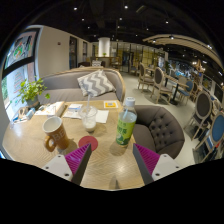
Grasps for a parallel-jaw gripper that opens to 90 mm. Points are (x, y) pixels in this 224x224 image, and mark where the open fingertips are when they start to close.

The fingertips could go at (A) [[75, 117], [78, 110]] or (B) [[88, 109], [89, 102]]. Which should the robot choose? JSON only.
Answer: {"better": "B", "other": "misses"}

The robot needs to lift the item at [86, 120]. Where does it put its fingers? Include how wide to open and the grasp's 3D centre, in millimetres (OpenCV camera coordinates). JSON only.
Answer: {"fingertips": [[78, 105], [96, 104]], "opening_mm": 89, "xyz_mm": [-118, -30, 402]}

